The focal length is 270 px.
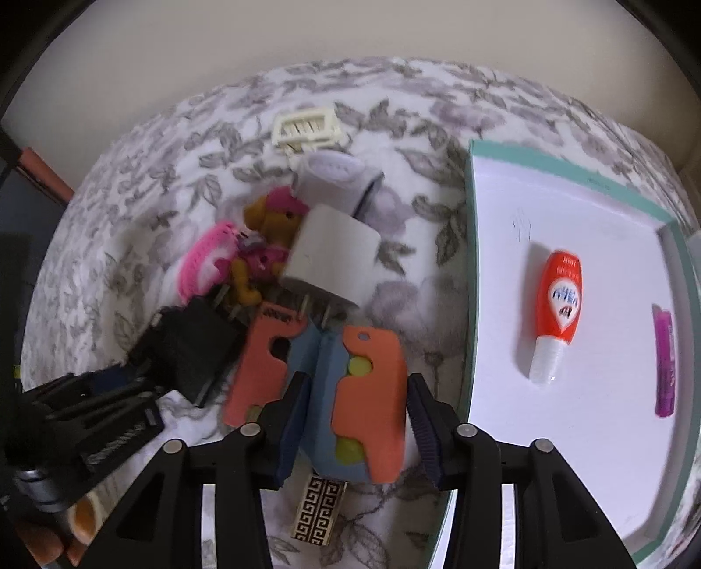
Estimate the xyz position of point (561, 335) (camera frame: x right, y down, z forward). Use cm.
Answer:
(10.2, 1.4, 10.5)

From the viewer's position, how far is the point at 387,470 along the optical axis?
8.7cm

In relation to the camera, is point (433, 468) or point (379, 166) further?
point (379, 166)

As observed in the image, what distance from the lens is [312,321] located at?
0.439 ft

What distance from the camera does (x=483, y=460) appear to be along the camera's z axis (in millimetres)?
61

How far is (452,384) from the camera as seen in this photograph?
0.130m

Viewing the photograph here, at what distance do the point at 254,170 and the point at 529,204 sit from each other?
21.7 cm

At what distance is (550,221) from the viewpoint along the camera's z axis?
14.2cm

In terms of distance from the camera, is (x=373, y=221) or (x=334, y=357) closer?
(x=334, y=357)

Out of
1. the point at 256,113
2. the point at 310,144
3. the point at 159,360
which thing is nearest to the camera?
the point at 159,360

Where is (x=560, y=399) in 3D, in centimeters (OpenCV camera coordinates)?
(11.4, 5.1, 11.2)

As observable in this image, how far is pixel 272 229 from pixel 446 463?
0.451ft

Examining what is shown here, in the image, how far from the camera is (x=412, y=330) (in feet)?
0.463

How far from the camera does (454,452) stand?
0.070 metres

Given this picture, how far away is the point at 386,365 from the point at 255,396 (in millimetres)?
67

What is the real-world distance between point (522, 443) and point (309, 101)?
1.102 ft

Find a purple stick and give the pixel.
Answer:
(664,363)

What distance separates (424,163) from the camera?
173 mm
